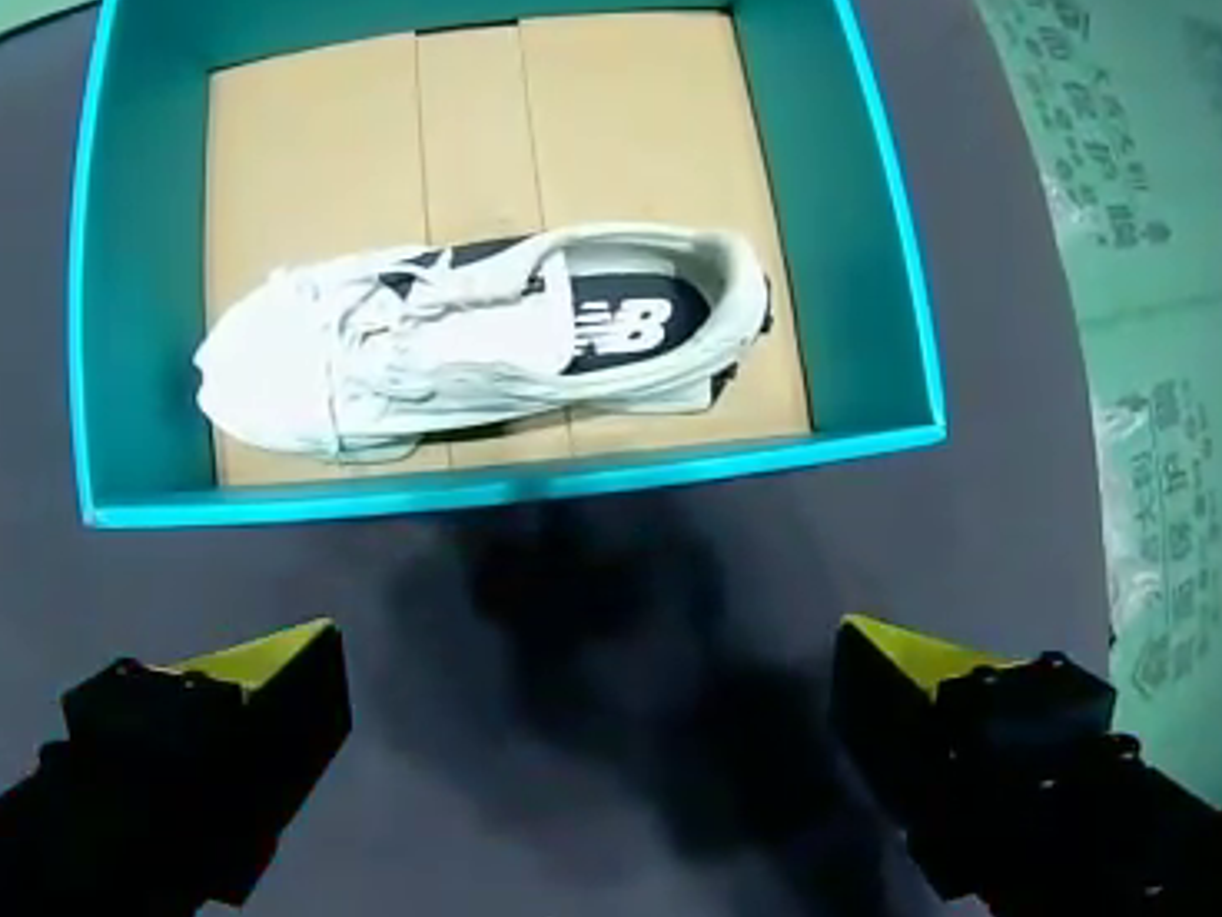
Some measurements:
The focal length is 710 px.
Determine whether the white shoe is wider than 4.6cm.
yes
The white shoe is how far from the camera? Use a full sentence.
From where the picture was taken, the white shoe is about 29.3cm away.
